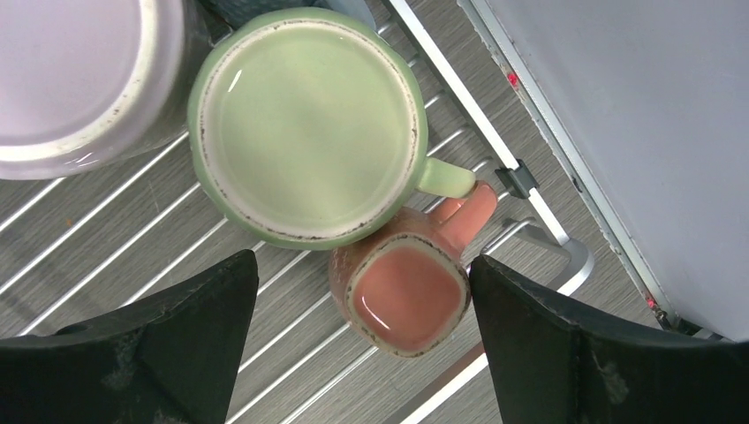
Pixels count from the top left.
How should the pale green glazed ceramic mug located at 307,115 be displaced, using the camera's left/right, up/down and forward/back directions, so that it sits where the dish rack located at 69,280 is?
A: right by 175 millimeters, then down by 73 millimeters, then forward by 126 millimeters
B: right by 175 millimeters, then up by 73 millimeters, then forward by 126 millimeters
C: left by 175 millimeters, then down by 73 millimeters, then forward by 126 millimeters
D: left by 175 millimeters, then up by 73 millimeters, then forward by 126 millimeters
Answer:
C
The smaller reddish-pink ceramic mug located at 398,278 stays put; if you carried the dish rack located at 69,280 there, would you move it right or left across the image?
A: right
B: left
Answer:
A
Relative to where the smaller reddish-pink ceramic mug located at 398,278 is, is the dish rack located at 69,280 closer to the lens or farther from it?
A: closer
B: farther
Answer:
B
To drag the smaller reddish-pink ceramic mug located at 398,278 across to the pale green glazed ceramic mug located at 307,115, does it go up or down in the image?
A: down
B: up
Answer:
B
